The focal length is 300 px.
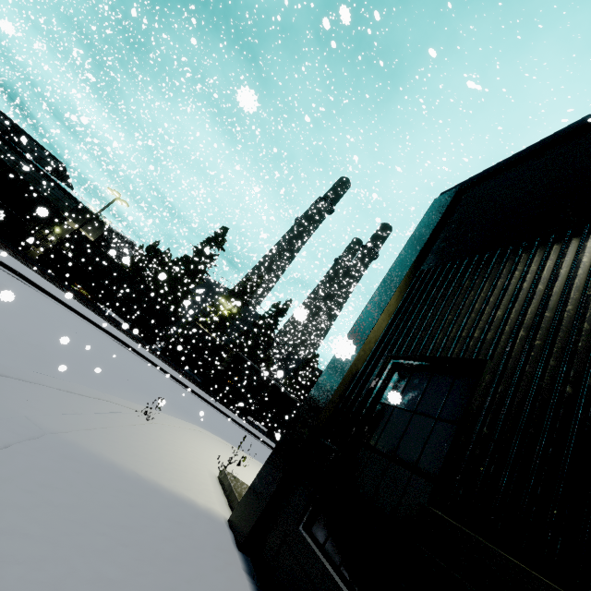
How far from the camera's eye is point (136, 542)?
8.36ft

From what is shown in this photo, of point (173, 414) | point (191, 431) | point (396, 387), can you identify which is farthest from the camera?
point (173, 414)

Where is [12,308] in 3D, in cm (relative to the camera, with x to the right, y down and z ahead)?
(-768, 36, 802)

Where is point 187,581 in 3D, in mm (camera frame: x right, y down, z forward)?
(-934, 2482, 2566)

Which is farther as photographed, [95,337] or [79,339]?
[95,337]

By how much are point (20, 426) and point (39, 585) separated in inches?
70.0

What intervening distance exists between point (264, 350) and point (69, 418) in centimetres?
4805

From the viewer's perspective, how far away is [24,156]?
3184 cm

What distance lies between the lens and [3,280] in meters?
10.7

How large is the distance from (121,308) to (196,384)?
10286mm

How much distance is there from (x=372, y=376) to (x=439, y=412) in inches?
48.0

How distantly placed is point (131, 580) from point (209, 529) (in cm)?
176

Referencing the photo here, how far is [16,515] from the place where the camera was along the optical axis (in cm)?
198

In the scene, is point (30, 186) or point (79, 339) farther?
point (30, 186)

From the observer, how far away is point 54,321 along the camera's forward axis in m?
10.5

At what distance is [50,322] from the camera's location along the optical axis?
386 inches

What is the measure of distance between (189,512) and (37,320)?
327 inches

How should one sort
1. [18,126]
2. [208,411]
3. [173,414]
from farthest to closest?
[18,126] → [208,411] → [173,414]

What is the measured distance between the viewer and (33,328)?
305 inches

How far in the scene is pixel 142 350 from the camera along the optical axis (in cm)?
2192

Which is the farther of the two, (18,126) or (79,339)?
(18,126)

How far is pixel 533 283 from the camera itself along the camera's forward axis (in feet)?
11.2

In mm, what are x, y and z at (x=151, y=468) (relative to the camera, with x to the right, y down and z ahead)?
(-2022, 2438, 4160)
